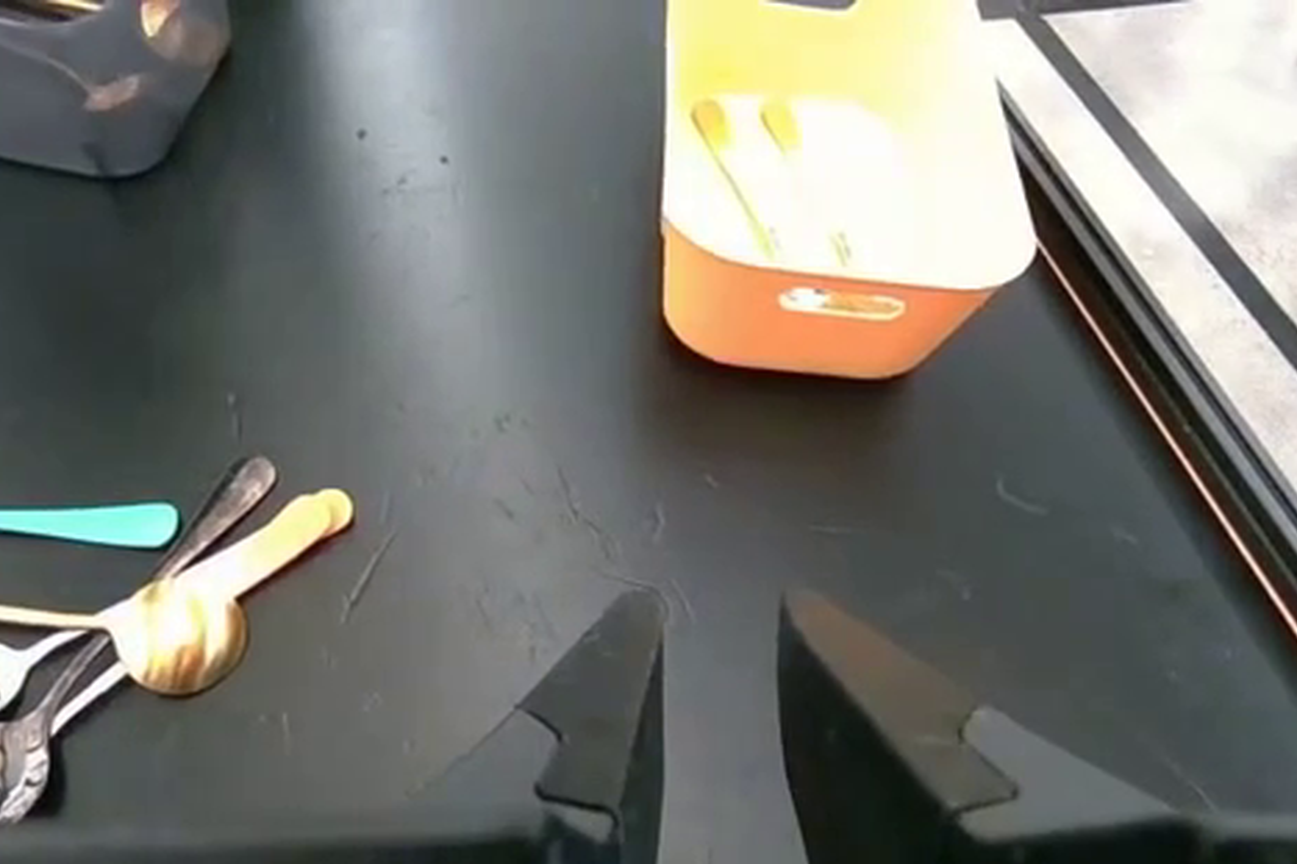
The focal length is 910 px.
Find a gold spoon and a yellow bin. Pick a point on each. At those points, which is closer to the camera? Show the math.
Gold spoon: at (176, 626), depth ≈ 31.2 cm
Yellow bin: at (842, 198), depth ≈ 46.2 cm
Compare the depths: 31.2 < 46.2
Answer: gold spoon
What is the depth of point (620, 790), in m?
0.066
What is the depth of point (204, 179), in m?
0.436
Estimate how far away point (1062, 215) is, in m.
0.469
